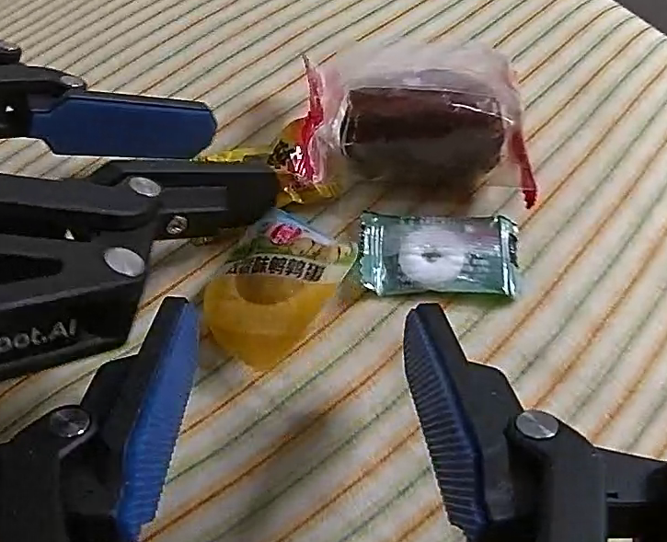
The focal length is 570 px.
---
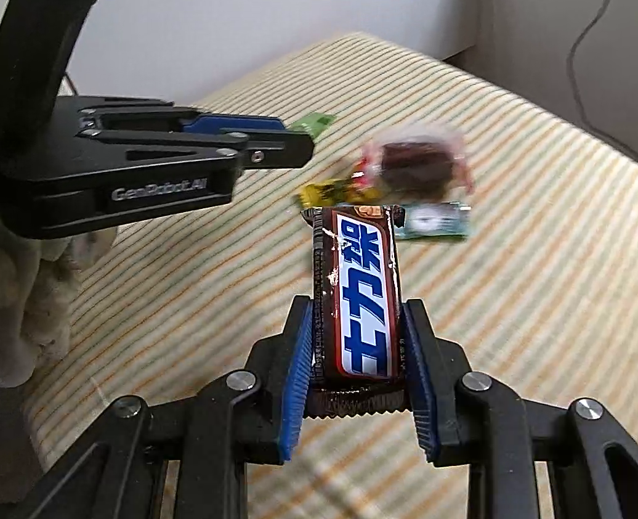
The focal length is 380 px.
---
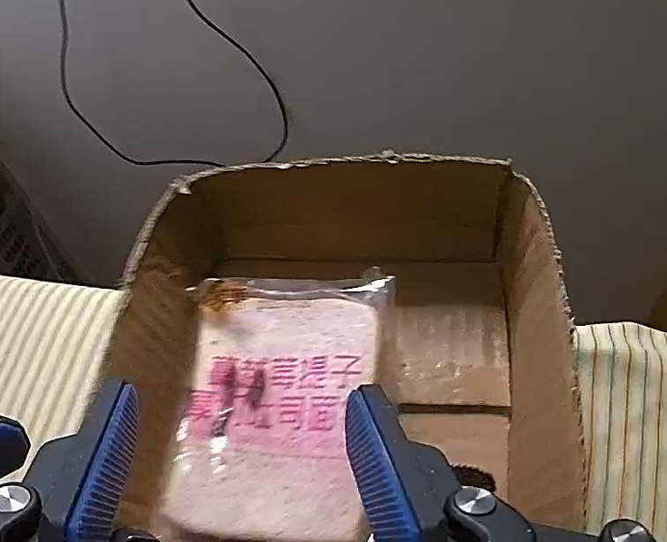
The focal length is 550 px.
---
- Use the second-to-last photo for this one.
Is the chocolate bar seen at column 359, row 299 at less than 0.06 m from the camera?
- Nope.
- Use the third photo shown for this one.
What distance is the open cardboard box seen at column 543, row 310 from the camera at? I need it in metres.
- Approx. 0.209 m.
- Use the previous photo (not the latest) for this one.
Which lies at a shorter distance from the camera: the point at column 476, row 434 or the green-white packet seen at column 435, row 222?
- The point at column 476, row 434.
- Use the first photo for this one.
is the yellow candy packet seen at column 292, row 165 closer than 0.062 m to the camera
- Nope.
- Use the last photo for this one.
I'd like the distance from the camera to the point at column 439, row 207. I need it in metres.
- Approx. 0.257 m.
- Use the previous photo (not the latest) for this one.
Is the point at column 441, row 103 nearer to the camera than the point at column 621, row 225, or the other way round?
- The point at column 621, row 225.
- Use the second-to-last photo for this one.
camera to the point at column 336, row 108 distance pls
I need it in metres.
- Approx. 0.293 m.
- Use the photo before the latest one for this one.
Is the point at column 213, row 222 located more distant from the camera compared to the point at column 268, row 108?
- Nope.
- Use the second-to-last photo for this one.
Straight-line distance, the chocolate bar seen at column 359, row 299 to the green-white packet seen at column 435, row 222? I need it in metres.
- Approx. 0.113 m.
